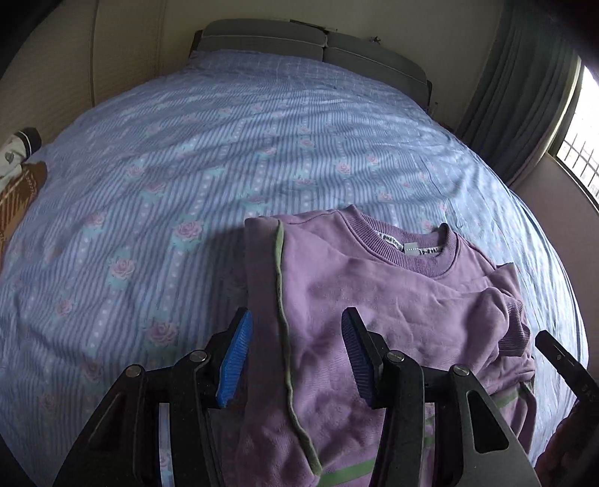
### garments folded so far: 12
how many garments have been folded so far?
12 garments have been folded so far.

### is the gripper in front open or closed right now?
it's open, with its fingers spread apart.

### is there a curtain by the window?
yes, there is

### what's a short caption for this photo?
purple sweatshirt on a bed

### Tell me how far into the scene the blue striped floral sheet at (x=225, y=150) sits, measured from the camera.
approximately 25.5cm

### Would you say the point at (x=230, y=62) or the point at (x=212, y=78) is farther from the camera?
the point at (x=230, y=62)

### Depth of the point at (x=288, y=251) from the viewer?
approximately 15.4cm

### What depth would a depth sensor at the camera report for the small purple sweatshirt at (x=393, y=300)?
approximately 16.5cm

